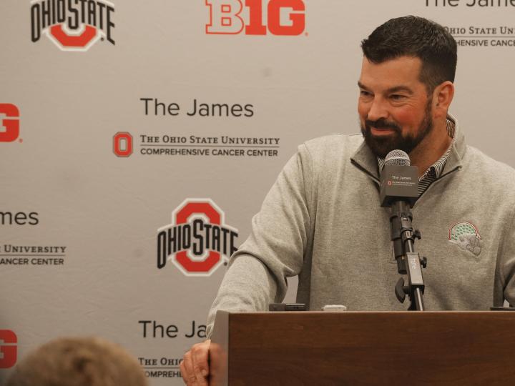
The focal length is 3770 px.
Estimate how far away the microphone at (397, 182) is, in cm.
679.0
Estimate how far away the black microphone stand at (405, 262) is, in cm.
669.7
